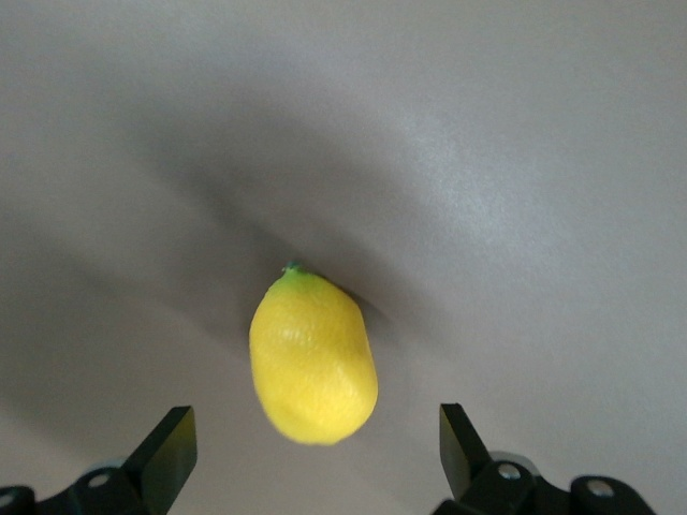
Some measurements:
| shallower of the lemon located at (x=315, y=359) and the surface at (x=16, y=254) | the lemon located at (x=315, y=359) |
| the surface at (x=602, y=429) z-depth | 237 mm |
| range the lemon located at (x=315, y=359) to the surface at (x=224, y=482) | 140 mm |
